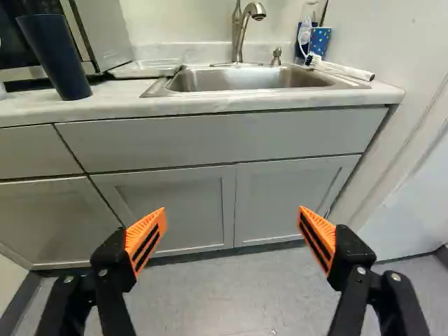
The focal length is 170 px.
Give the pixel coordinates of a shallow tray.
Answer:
(148, 69)

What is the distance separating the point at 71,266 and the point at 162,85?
36.39 inches

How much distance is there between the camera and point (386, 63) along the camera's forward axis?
0.501m

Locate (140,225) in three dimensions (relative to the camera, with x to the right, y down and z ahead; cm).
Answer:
(-7.8, 4.3, 14.6)

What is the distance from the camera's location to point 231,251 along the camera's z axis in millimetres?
998

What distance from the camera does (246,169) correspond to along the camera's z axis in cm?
56.0

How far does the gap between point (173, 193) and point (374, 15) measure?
0.900 m

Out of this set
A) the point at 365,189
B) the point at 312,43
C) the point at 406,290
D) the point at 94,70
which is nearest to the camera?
the point at 406,290

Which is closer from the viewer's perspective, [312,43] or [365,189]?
[365,189]

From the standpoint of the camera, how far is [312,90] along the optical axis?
0.447m

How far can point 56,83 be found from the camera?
0.378 meters

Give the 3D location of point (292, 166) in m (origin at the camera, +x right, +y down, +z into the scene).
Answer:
(0.214, -0.030, 0.578)

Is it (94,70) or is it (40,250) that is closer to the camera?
(94,70)

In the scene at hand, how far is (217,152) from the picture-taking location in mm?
506

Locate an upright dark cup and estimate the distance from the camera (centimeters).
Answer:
[56, 57], 34.7 centimeters

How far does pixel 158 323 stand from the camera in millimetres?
779

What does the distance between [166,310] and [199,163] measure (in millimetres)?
794

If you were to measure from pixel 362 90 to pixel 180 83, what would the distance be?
0.602 meters

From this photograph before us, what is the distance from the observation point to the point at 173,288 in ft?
2.907
